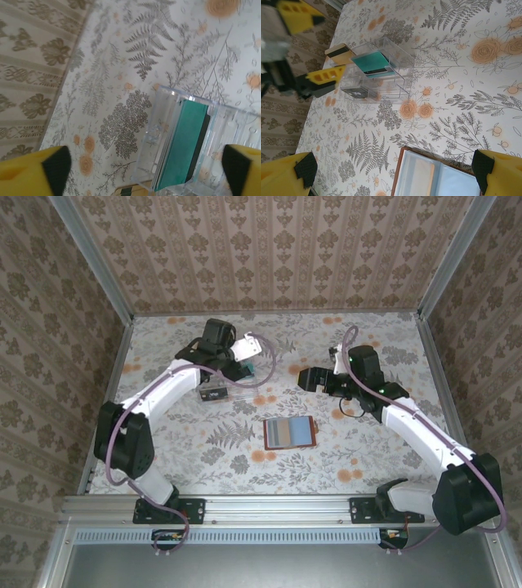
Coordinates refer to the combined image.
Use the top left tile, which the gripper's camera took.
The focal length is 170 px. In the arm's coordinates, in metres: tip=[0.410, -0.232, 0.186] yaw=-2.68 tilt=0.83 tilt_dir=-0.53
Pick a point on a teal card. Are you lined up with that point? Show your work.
Teal card: at (184, 143)
Going straight down, the gripper lands at: (193, 140)
Offset right in the image ≈ -0.006 m
Offset up in the image ≈ -0.001 m
Image right, in the arm's axes = (cos(yaw), sin(yaw)) = (cos(-2.68), sin(-2.68)) = (-0.895, -0.445)
Image up, in the arm's axes = (-sin(yaw), cos(yaw)) = (0.445, -0.895)
Move = offset right × image right + offset up × image up = -0.006 × (-0.895, -0.445) + (-0.001) × (0.445, -0.895) = (0.005, 0.004) m
Goal = tip + move = (0.410, -0.232) + (0.005, 0.004) = (0.415, -0.228) m
Distance to move = √(0.005² + 0.004²) = 0.006 m
Lined up (within 0.02 m)? 0.006 < 0.02, so yes
